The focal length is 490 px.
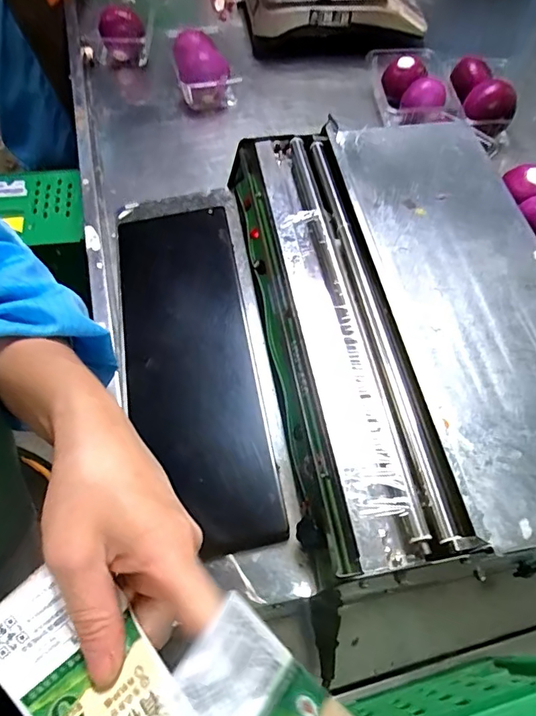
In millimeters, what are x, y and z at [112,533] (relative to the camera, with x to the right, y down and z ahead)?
(-66, 76, 206)

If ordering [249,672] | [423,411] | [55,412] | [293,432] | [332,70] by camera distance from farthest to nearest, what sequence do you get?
[332,70] → [293,432] → [423,411] → [55,412] → [249,672]

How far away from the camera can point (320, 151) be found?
568 mm

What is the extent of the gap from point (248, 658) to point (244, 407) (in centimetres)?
28.0

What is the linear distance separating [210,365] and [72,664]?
29.3 centimetres

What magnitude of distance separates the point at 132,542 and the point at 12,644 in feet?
0.24

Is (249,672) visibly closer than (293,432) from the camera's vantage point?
Yes

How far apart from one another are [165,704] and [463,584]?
43.7 centimetres

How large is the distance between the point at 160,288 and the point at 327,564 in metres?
0.33

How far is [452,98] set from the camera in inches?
33.56

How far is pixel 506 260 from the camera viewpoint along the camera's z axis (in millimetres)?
482

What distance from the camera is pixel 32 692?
20.7 cm

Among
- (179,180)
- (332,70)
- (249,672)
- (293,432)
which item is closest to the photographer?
(249,672)

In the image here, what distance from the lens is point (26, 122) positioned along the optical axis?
1.23 m

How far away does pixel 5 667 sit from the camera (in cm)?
20.6

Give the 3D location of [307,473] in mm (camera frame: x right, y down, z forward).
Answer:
(34, 100, 411)

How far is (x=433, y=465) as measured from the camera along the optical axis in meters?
0.36

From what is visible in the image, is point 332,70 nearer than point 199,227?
No

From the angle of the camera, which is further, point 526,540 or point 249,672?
point 526,540

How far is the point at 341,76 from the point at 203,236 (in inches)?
24.73

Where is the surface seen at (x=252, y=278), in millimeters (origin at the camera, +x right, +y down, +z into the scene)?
(-16, -84, 545)

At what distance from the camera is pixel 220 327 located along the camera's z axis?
500 millimetres

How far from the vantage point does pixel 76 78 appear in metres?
0.91
